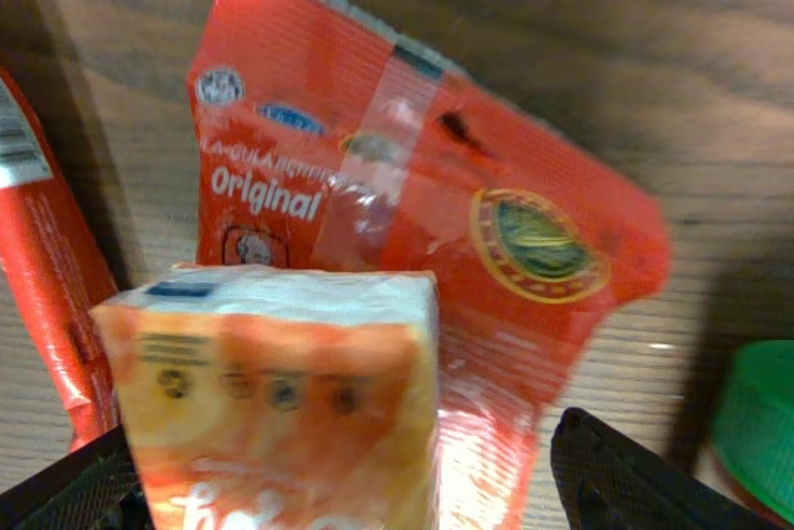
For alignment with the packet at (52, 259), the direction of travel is left.
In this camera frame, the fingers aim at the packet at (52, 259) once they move up.
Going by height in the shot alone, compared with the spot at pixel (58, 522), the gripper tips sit higher.
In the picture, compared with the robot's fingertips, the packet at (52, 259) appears higher.
